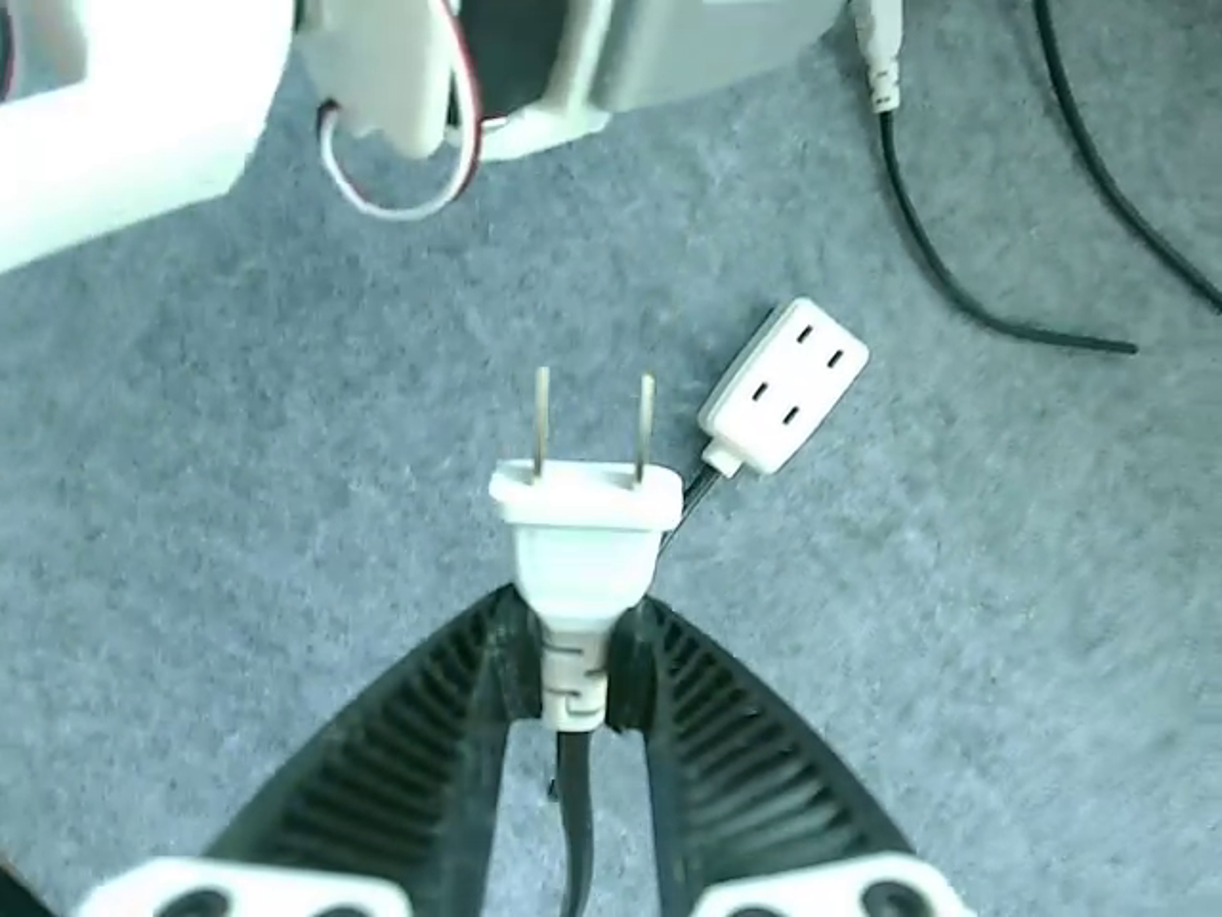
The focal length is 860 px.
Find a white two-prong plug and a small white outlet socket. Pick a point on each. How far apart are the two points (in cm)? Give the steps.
White two-prong plug: at (583, 516), depth ≈ 12.2 cm
Small white outlet socket: at (783, 381), depth ≈ 25.4 cm
Offset in the image plane ≈ 6.0 cm
Depth offset = 25.4 - 12.2 = 13.2 cm
Total distance = sqrt(offset in the image plane^2 + depth offset^2) = sqrt(6.0^2 + 13.2^2) = 14.5 cm
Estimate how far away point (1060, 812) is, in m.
0.307
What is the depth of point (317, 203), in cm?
24.7
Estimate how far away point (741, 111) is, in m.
0.263
